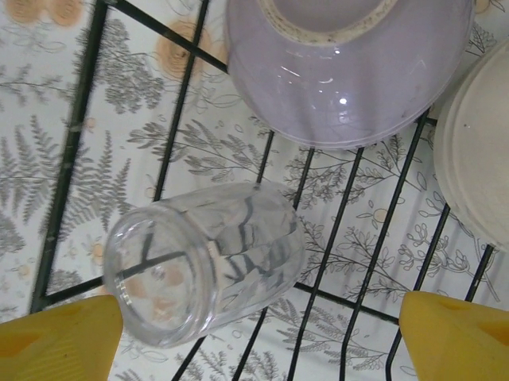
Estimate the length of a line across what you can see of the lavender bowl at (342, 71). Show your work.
Real span ≈ 9.5 cm
Edge pixels: (230, 74), (451, 74)
Span in pixels = 451 − 230 = 221 px
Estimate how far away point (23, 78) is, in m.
0.250
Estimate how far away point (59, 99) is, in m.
0.243
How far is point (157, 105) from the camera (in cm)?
22.3
